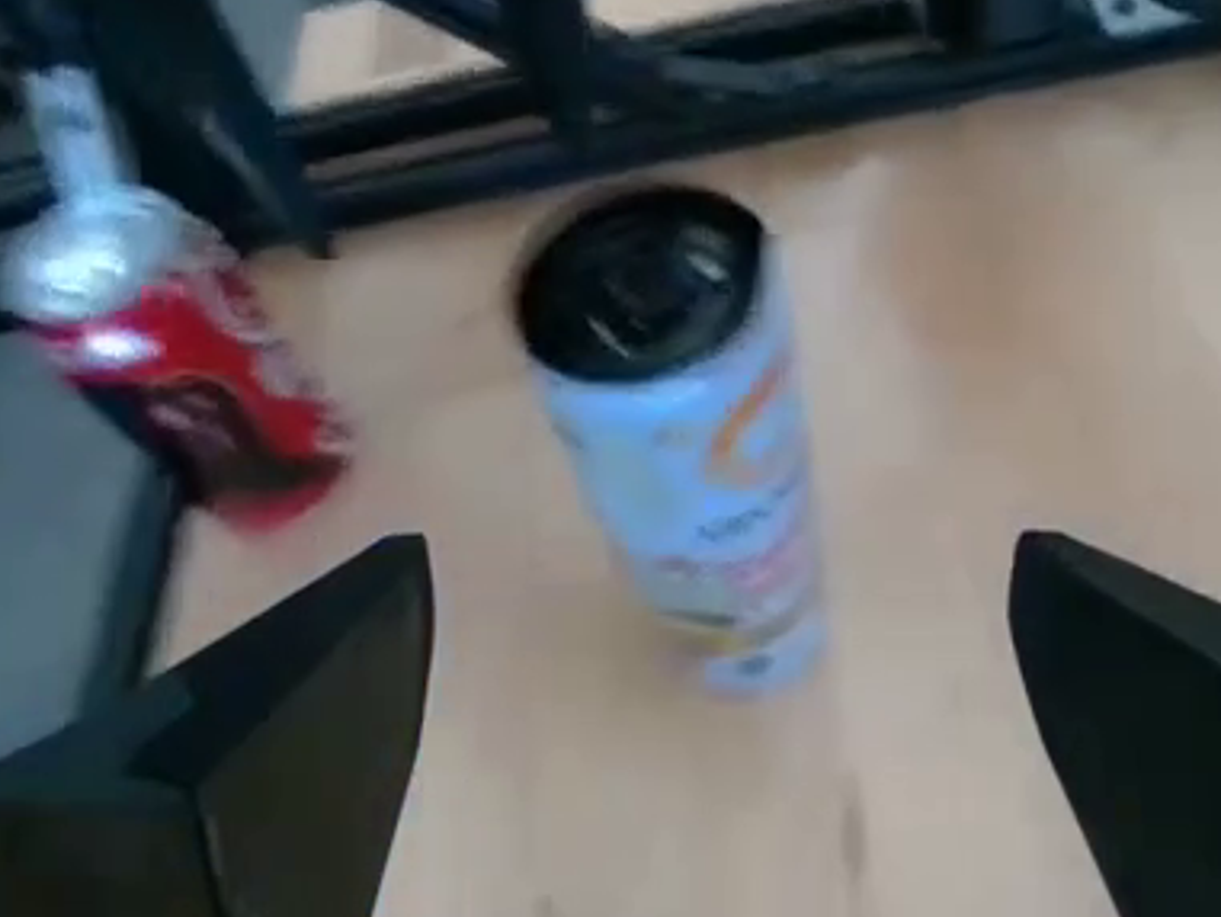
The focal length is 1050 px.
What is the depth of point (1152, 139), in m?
0.408
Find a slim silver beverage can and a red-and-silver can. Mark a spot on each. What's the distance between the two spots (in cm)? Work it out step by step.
Slim silver beverage can: at (652, 309), depth ~ 21.0 cm
Red-and-silver can: at (126, 286), depth ~ 30.1 cm
Gap in the image plane ~ 15.0 cm
Depth gap = 30.1 - 21.0 = 9.1 cm
Straight-line distance = sqrt(gap in the image plane**2 + depth gap**2) = sqrt(15.0**2 + 9.1**2) = 17.5 cm
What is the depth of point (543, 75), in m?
0.254
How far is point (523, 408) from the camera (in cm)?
40.2
